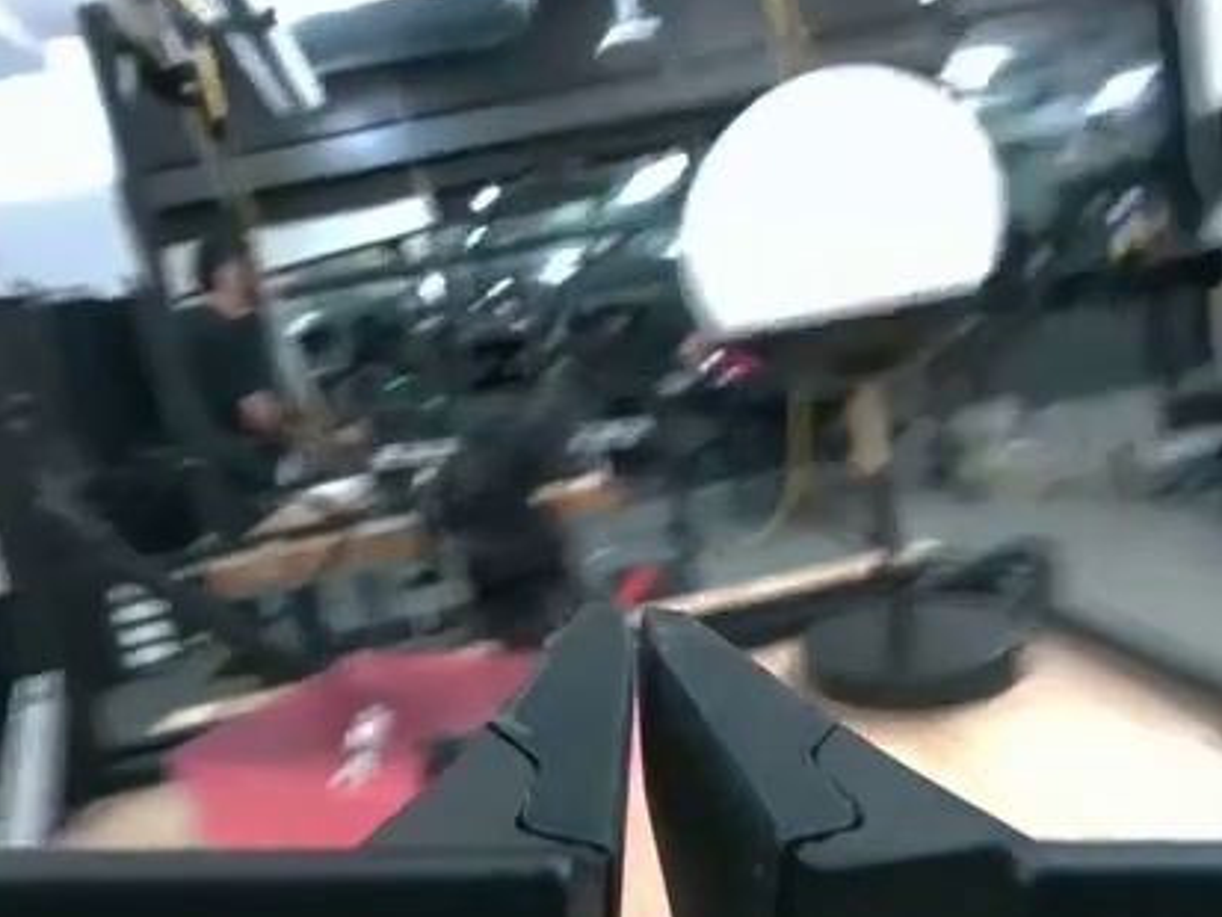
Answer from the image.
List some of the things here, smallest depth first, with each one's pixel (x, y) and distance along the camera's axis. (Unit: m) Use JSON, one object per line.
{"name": "small white object", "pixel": [841, 190], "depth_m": 0.591}
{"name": "small white object", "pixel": [365, 740], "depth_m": 0.719}

